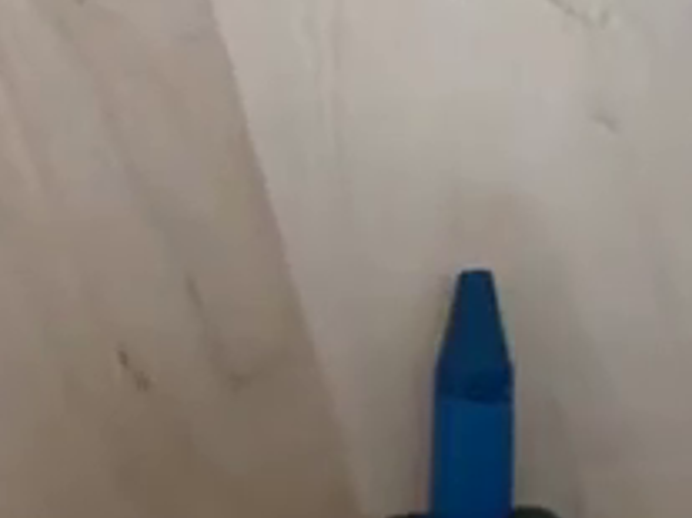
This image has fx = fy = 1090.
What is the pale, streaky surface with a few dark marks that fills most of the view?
A wooden surface, like a tabletop

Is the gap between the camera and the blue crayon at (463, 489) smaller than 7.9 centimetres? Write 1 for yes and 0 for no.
0

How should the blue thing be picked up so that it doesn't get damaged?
Gently, by its straight body

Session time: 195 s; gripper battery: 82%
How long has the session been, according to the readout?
195 s

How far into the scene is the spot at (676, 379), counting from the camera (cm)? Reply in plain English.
About 10.7 centimetres.

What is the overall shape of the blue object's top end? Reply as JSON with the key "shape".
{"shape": "tapered cone with a flat tip"}

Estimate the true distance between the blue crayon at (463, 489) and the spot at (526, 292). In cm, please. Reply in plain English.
It's about 2.1 centimetres.

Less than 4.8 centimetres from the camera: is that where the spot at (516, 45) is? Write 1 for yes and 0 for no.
0

